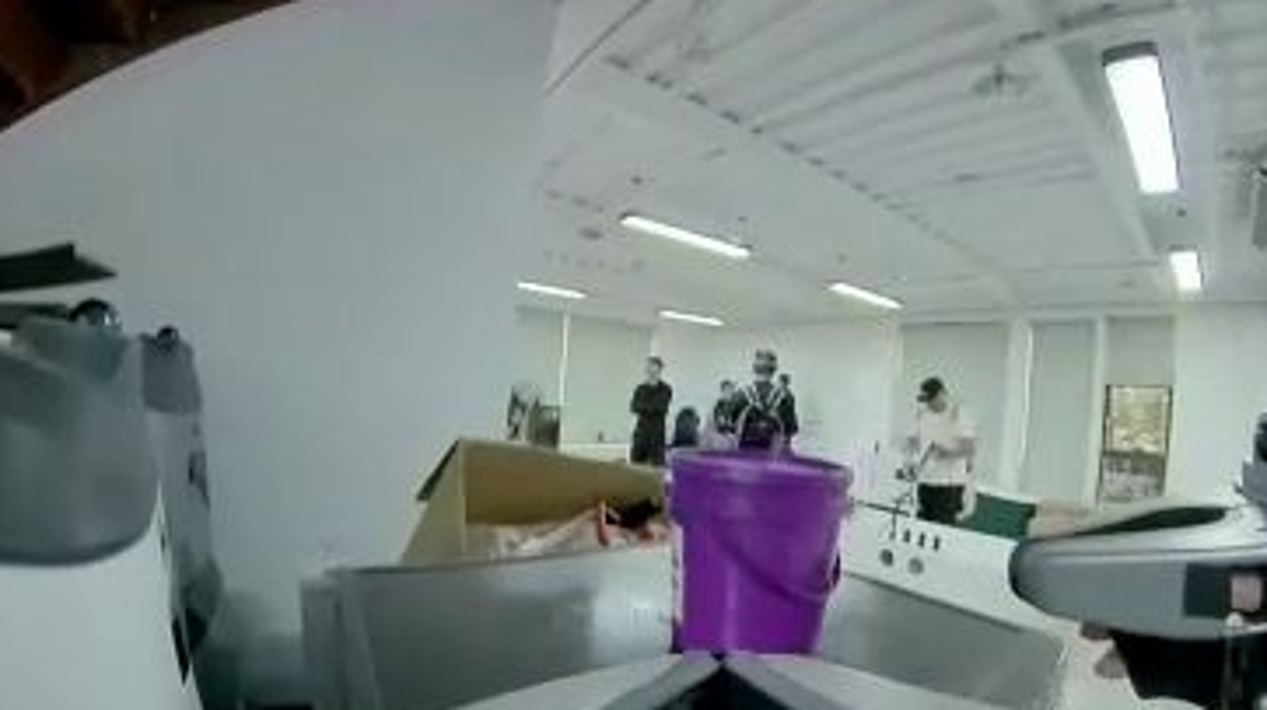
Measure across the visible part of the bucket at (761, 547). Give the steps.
Real span ≈ 13.2 cm
Edges: (677, 552), (838, 552)
Span in the image = 838 - 677 = 161 px
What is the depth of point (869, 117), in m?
2.56
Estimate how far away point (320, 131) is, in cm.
108.9
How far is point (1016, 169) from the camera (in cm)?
281.3
